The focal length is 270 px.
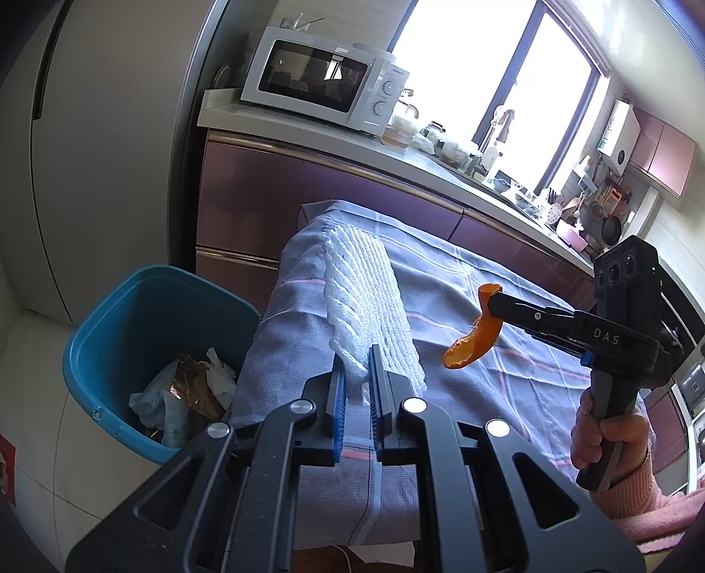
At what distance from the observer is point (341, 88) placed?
61.7cm

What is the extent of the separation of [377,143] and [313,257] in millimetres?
555

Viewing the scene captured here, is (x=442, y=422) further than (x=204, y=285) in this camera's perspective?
No

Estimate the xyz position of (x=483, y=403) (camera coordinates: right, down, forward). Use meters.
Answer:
(0.124, 0.114, 0.225)

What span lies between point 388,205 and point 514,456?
680 mm

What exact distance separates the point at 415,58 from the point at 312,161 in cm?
93.8

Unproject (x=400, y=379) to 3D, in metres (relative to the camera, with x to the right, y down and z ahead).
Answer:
(0.017, 0.036, 0.098)

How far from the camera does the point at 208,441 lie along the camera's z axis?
6.2cm

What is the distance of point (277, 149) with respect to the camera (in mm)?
534

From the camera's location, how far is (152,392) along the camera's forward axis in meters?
0.254

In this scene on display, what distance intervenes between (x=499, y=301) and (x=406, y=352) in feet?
0.299

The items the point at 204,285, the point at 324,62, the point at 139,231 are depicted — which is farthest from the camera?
the point at 324,62

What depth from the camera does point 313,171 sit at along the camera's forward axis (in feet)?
1.924

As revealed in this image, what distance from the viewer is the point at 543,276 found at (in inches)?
41.36

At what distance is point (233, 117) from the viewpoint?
0.459m

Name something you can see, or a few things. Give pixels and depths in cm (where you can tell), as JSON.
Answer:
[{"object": "peel", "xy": [473, 337], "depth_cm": 18.9}, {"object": "white foam fruit net", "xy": [365, 304]}, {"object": "blue trash bin", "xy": [110, 309]}, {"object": "white microwave", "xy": [326, 79], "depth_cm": 59.6}]

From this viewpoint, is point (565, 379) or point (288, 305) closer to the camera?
point (288, 305)

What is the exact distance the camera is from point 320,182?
60.9 centimetres
